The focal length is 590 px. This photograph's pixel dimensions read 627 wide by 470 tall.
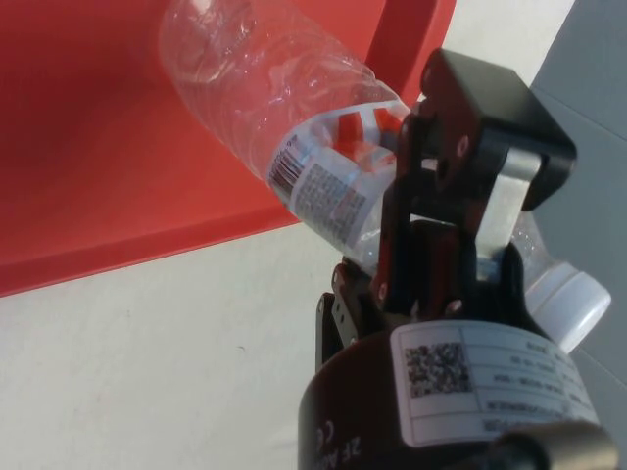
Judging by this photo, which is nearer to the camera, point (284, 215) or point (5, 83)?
point (5, 83)

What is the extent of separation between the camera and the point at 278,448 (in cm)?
74.3

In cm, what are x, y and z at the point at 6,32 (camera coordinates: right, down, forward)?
(-12.5, -8.6, 24.2)

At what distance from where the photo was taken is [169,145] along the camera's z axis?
0.331 m

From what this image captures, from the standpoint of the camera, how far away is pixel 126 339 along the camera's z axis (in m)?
0.420

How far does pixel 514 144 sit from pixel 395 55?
27.4 cm

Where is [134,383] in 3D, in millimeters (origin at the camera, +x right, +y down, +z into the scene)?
(-138, 105, 459)

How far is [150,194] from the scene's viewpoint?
1.132 ft

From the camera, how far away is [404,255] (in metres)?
0.157

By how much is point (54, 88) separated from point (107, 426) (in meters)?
0.298

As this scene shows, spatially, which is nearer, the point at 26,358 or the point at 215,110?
the point at 215,110

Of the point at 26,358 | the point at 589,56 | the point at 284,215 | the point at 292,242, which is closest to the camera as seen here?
the point at 26,358

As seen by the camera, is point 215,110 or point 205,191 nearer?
point 215,110

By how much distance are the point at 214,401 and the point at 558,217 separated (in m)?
0.864

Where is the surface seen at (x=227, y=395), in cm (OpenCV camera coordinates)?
(-8.3, 14.2, 56.8)

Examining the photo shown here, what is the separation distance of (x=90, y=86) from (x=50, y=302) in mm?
140

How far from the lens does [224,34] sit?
24.6cm

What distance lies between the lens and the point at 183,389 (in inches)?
20.12

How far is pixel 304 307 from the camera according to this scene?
1.832 ft

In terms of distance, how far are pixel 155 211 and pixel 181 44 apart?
12.1cm

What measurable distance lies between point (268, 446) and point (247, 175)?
43.6 centimetres

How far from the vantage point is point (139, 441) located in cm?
51.8

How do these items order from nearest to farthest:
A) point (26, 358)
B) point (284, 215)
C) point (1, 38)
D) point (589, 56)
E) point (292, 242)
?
point (1, 38) → point (26, 358) → point (284, 215) → point (292, 242) → point (589, 56)
